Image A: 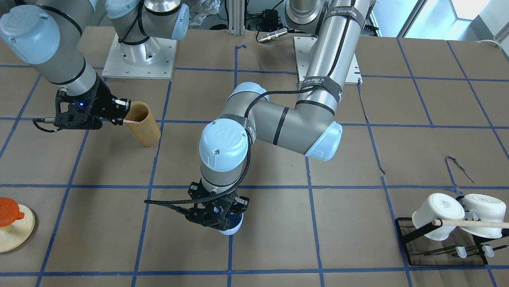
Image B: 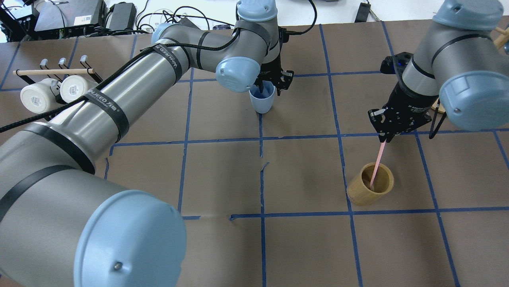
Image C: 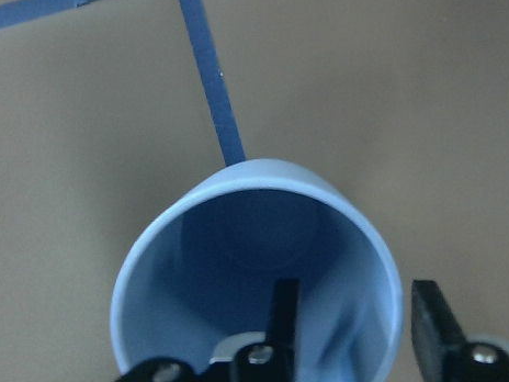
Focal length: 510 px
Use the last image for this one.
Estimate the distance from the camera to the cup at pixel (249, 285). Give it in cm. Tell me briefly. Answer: 22.5 cm or so.
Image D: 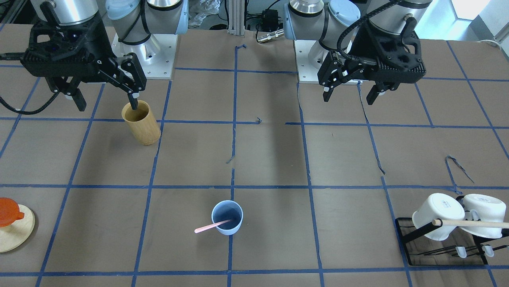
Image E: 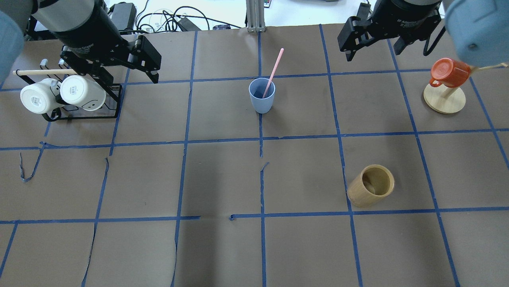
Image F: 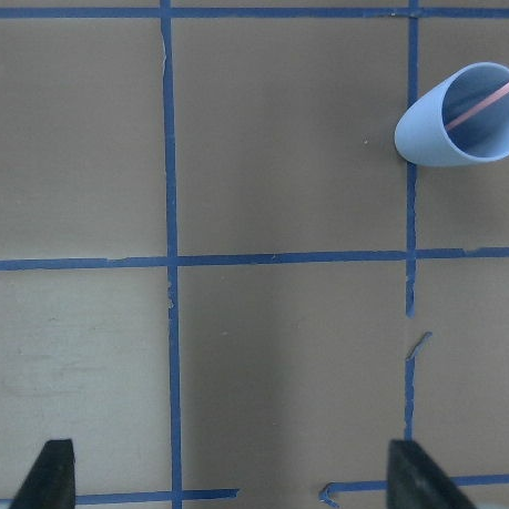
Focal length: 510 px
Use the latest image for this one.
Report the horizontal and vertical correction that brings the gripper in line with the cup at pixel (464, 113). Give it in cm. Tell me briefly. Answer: The offset is 24.1 cm right and 16.5 cm up.
